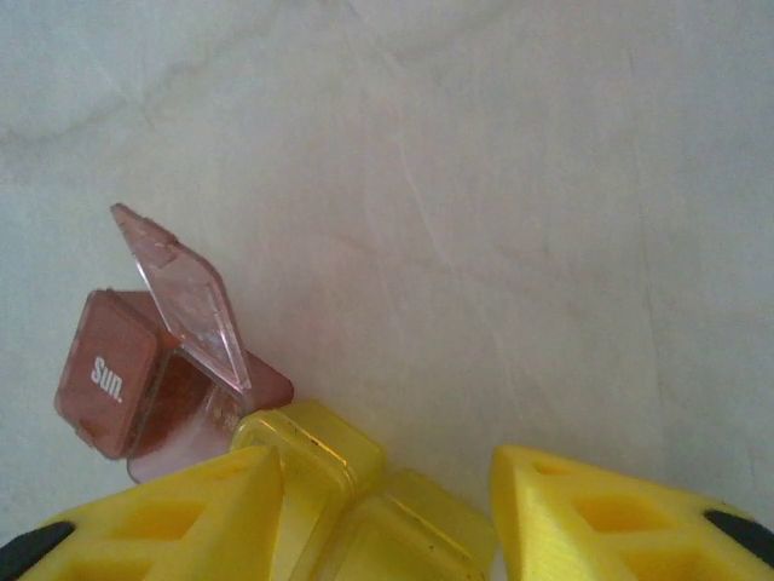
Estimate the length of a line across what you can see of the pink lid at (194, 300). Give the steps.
Real size ≈ 1.7 cm
Opposite edges: (162, 316), (223, 287)
Apparent size = √((223 - 162)² + (316 - 287)²) = 68 px
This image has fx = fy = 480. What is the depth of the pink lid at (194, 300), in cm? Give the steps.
Depth = focal length × real size / apparent size = 480 × 1.7 / 68 = 12.0 cm
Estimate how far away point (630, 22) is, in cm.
9.0
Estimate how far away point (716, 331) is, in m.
0.09
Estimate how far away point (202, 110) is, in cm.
13.5
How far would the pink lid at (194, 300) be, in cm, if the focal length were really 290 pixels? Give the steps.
Depth = focal length × real size / apparent size = 290 × 1.7 / 68 = 7.2 cm
